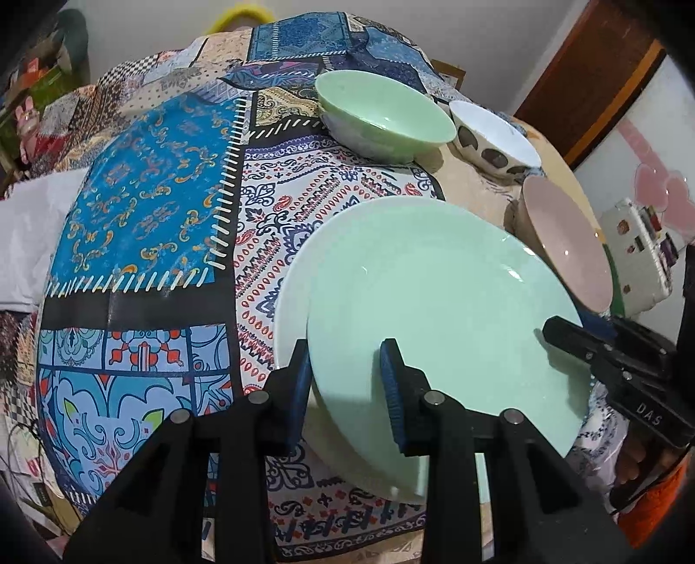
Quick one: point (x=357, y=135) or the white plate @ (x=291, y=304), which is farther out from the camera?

Point (x=357, y=135)

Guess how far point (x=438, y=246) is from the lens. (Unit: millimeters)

164 millimeters

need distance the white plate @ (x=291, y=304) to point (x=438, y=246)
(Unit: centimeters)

9.9 centimeters

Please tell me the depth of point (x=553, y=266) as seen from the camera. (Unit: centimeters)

16.7 centimeters

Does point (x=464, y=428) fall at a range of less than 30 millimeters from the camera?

No

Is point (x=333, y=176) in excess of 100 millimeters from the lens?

Yes

